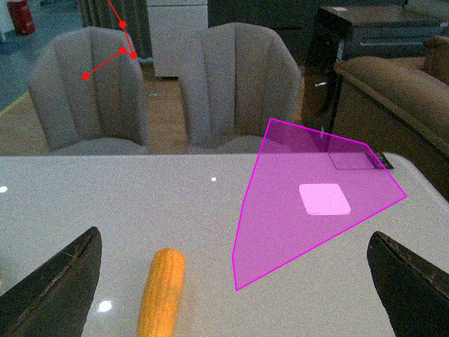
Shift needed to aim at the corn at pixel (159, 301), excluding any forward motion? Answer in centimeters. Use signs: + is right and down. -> [-7.0, 28.4]
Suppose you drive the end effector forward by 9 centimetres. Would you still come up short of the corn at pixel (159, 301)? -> Yes
